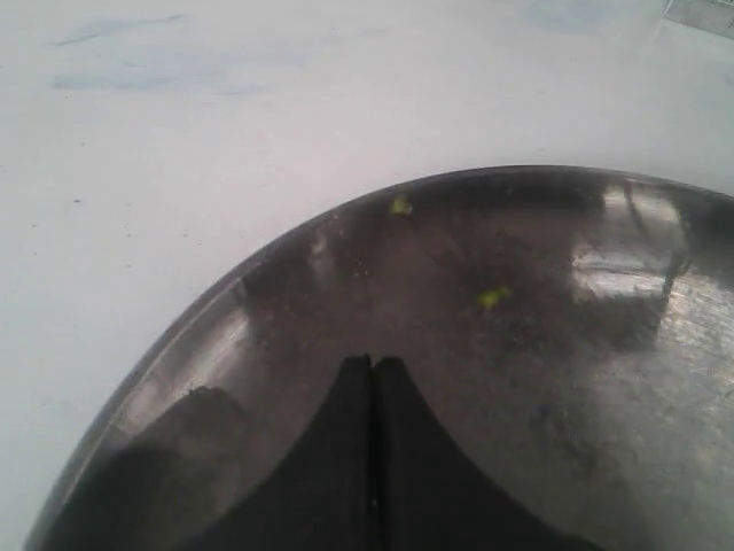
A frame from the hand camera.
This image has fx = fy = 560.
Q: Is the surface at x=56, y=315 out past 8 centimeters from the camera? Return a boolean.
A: true
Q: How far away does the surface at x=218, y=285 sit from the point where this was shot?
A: about 16.2 centimeters
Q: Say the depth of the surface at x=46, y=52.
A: about 24.4 centimeters
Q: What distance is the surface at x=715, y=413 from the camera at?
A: about 15.0 centimeters
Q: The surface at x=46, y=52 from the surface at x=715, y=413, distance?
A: about 27.8 centimeters
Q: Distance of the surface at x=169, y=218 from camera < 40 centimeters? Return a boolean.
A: true
